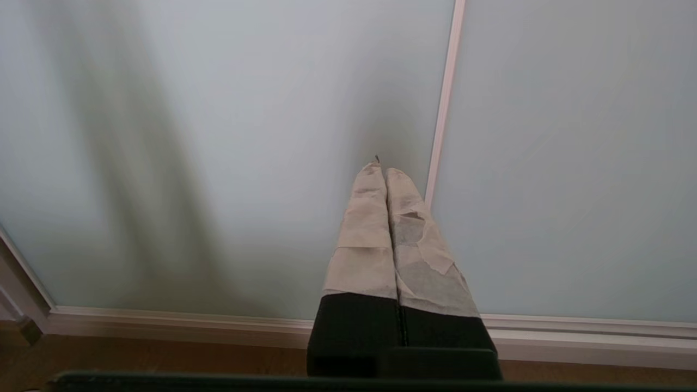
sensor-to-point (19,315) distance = 30.3 inches
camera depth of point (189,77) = 18.9 inches
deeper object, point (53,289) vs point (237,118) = point (53,289)
